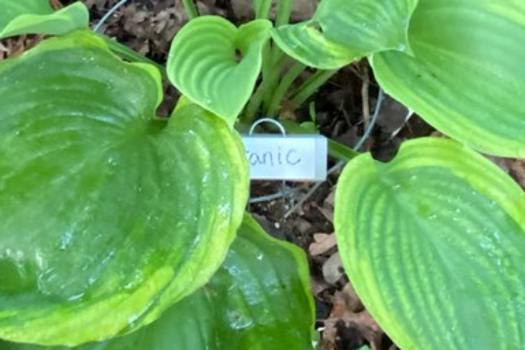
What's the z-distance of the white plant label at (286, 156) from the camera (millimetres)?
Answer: 1023
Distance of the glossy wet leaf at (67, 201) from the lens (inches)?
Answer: 36.0
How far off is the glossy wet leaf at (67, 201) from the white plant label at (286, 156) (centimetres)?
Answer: 19.3
